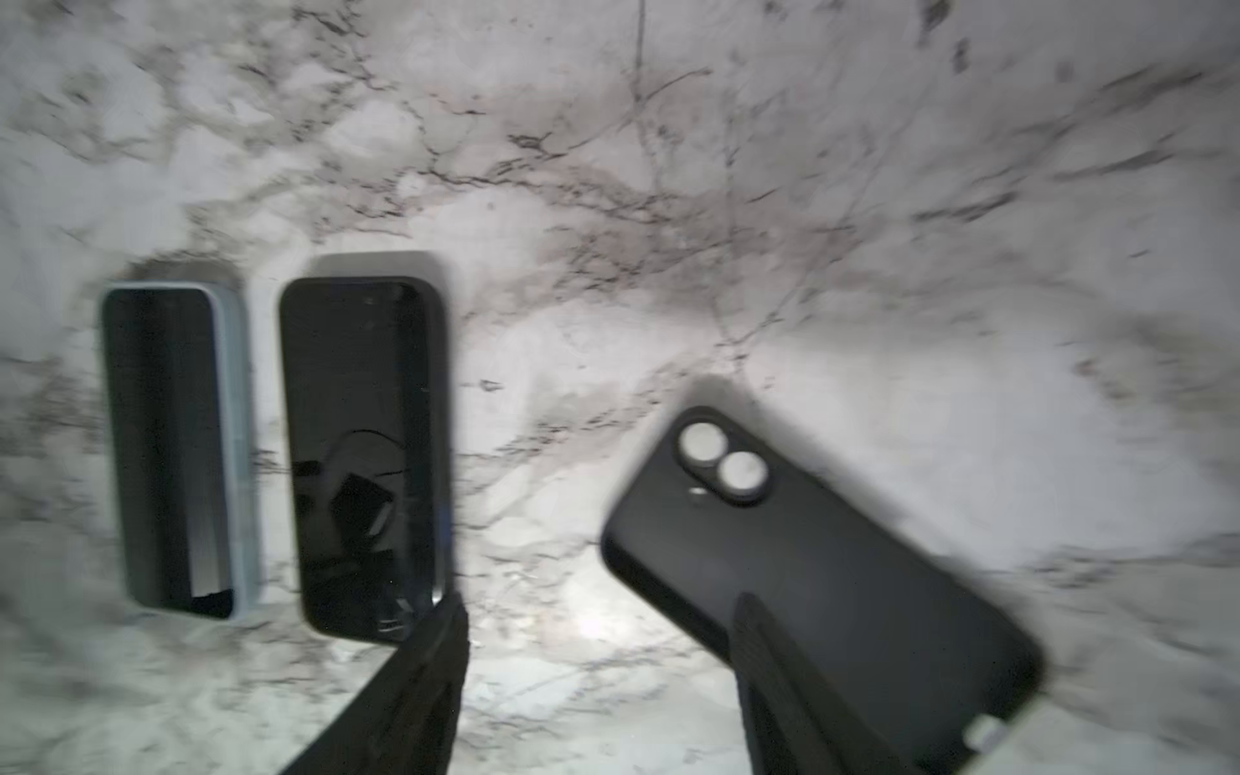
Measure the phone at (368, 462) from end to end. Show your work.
Physical size ≈ 14.8 cm
Edge pixels: (360, 277), (377, 641)
Size in the image = √((377 − 360)² + (641 − 277)²) = 364 px
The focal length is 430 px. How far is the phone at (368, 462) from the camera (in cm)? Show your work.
Depth = focal length × physical size / size in the image = 430 × 14.8 / 364 = 17.5 cm
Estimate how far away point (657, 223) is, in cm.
16.4
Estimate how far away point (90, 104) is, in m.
0.207
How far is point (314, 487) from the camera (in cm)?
19.1
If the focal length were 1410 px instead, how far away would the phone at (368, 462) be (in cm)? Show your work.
Depth = focal length × physical size / size in the image = 1410 × 14.8 / 364 = 57.3 cm
